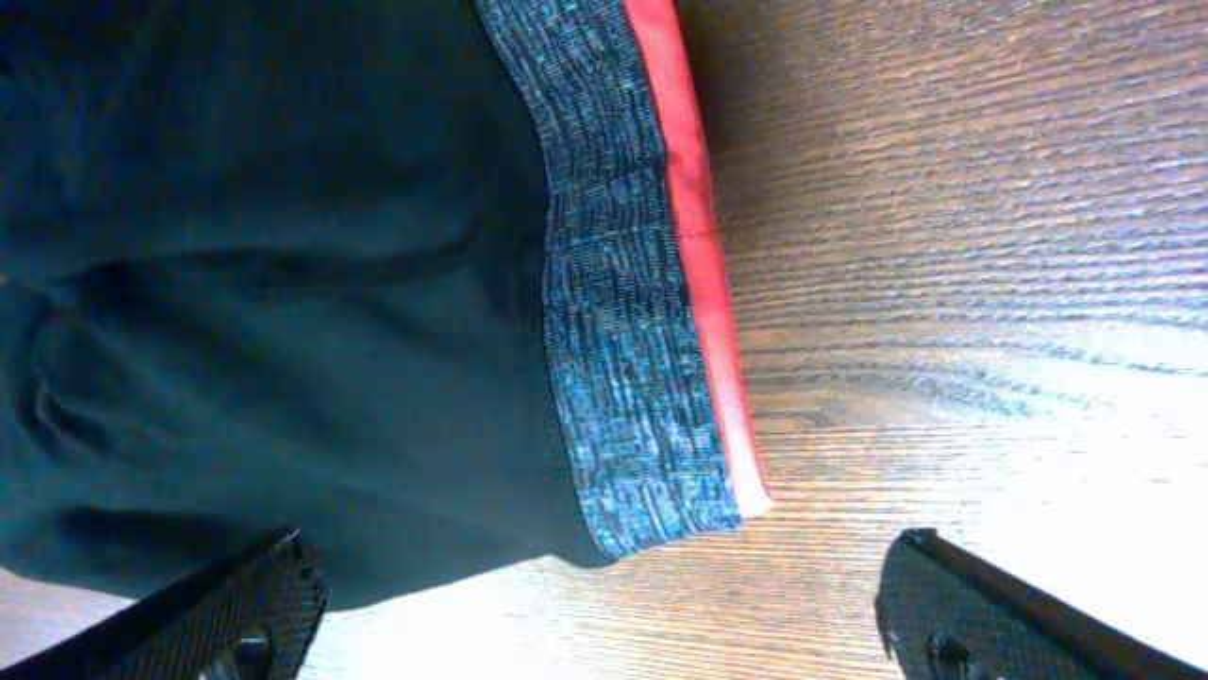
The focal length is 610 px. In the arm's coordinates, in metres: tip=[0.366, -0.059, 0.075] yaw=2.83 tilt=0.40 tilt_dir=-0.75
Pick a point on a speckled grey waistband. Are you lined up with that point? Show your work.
Speckled grey waistband: pixel (623, 346)
Spot straight below the gripper: (672, 446)
Gap right in the image ≈ -0.013 m
Gap up in the image ≈ 0.021 m
Image right, in the arm's axes = (cos(yaw), sin(yaw)) = (cos(2.83), sin(2.83)) = (-0.952, 0.307)
Image up, in the arm's axes = (-sin(yaw), cos(yaw)) = (-0.307, -0.952)
Move = gap right × image right + gap up × image up = -0.013 × (-0.952, 0.307) + 0.021 × (-0.307, -0.952) = (0.006, -0.024) m
Target = tip + move = (0.366, -0.059) + (0.006, -0.024) = (0.372, -0.083) m
Distance to move = √(0.006² + (-0.024)²) = 0.025 m
Lined up (within 0.02 m)? 0.025 ≥ 0.02, so no
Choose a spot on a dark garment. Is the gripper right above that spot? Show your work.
Dark garment: pixel (278, 299)
Spot straight below the gripper: (672, 446)
Gap right in the image ≈ -0.123 m
Gap up in the image ≈ 0.022 m
Image right, in the arm's axes = (cos(yaw), sin(yaw)) = (cos(2.83), sin(2.83)) = (-0.952, 0.307)
Image up, in the arm's axes = (-sin(yaw), cos(yaw)) = (-0.307, -0.952)
Move = gap right × image right + gap up × image up = -0.123 × (-0.952, 0.307) + 0.022 × (-0.307, -0.952) = (0.110, -0.059) m
Target = tip + move = (0.366, -0.059) + (0.110, -0.059) = (0.476, -0.118) m
Distance to move = √(0.110² + (-0.059)²) = 0.125 m
Lined up (within 0.02 m)? 0.125 ≥ 0.02, so no
